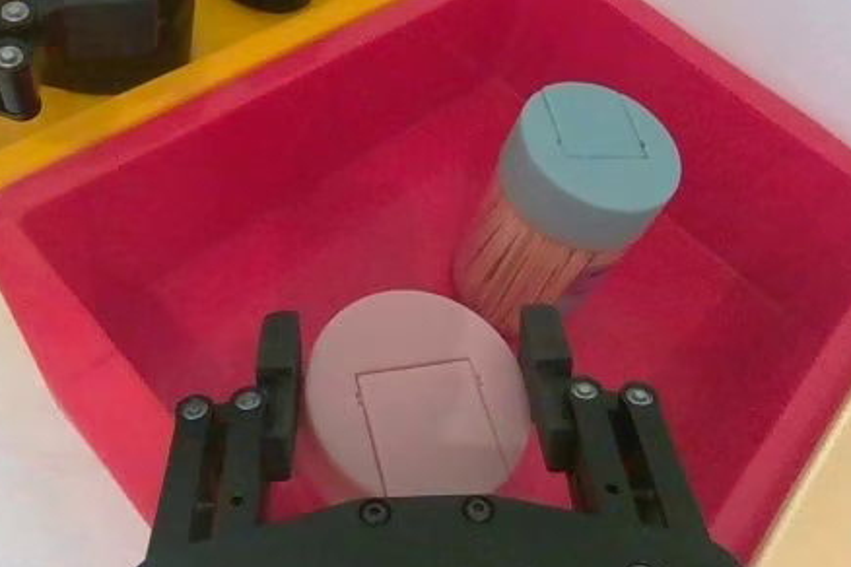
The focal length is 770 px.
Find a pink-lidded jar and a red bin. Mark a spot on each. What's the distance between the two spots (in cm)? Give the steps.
Pink-lidded jar: pixel (405, 414), depth: about 14.5 cm
Red bin: pixel (144, 193), depth: about 21.4 cm
Difference across the image: about 8.1 cm
Depth difference = 21.4 - 14.5 = 6.9 cm
Distance = sqrt(difference across the image^2 + depth difference^2) = sqrt(8.1^2 + 6.9^2) = 10.6 cm
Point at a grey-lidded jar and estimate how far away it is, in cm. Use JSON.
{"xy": [579, 181], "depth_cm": 20.8}
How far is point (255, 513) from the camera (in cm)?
11.2
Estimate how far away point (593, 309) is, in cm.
28.0
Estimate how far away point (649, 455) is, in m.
0.124
